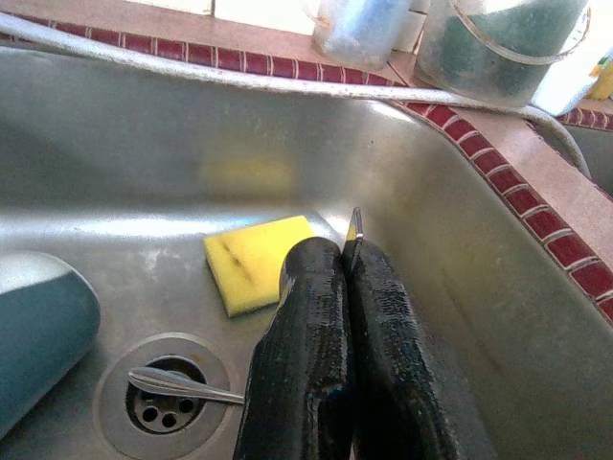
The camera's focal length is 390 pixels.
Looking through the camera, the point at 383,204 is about 33 centimeters away.
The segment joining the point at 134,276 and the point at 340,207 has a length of 19 centimeters.
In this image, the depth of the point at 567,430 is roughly 20 centimeters.
